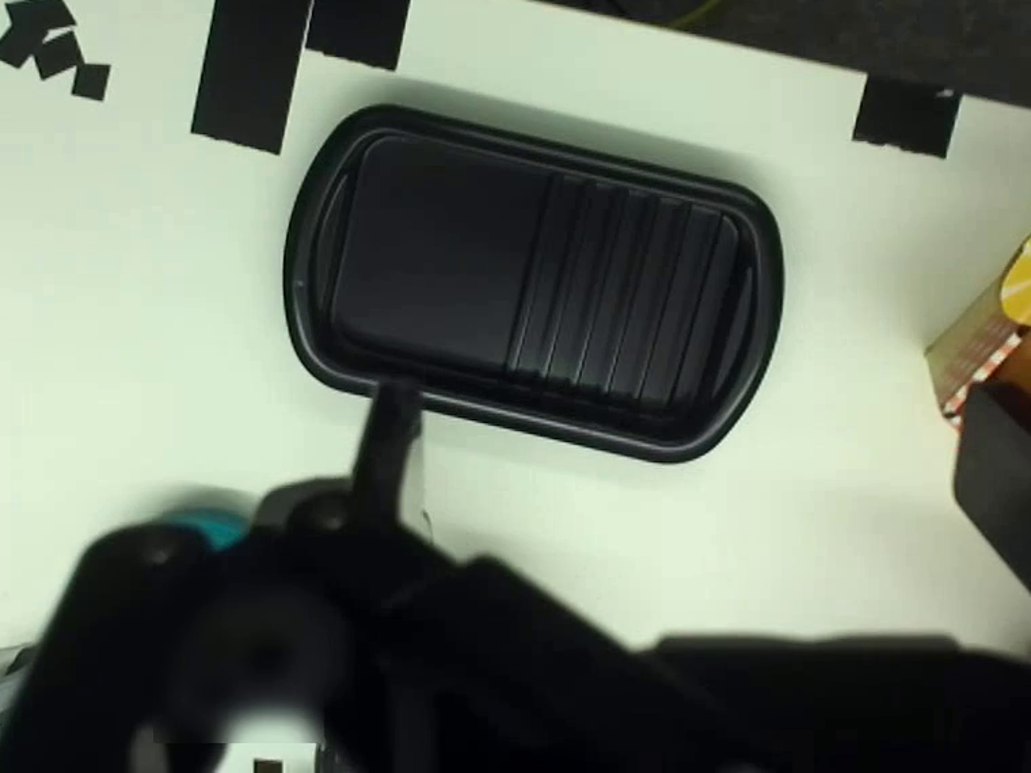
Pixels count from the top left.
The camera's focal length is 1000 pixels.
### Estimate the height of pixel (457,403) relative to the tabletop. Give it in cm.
2.8cm

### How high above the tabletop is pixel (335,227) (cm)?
1.6cm

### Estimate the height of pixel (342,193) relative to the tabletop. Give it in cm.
1.9cm

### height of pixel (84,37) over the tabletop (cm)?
0.0cm

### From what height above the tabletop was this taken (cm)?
53.3cm

